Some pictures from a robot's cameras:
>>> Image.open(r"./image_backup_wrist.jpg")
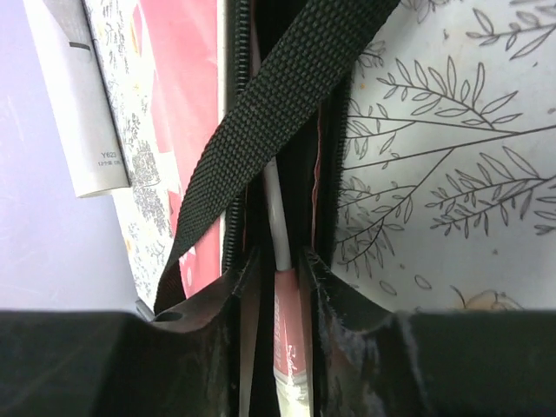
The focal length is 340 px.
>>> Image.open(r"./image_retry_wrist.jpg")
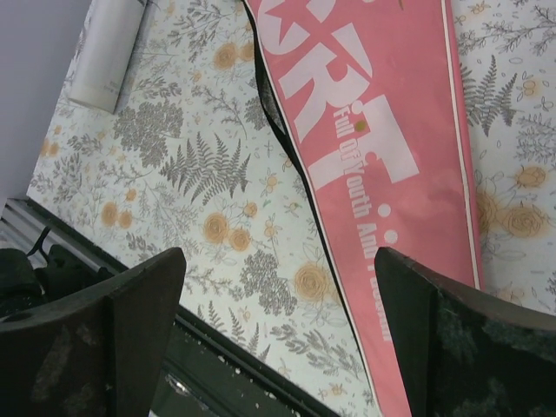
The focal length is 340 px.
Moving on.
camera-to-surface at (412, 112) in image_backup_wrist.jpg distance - 10 cm.
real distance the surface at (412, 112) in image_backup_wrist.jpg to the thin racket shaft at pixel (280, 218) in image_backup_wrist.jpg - 6 cm.
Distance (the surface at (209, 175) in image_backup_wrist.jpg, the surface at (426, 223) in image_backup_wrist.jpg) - 8 cm.
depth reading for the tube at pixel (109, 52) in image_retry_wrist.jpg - 51 cm.
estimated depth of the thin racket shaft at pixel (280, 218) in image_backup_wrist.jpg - 14 cm.
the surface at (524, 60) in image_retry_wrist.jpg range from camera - 30 cm.
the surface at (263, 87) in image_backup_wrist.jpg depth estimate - 10 cm.
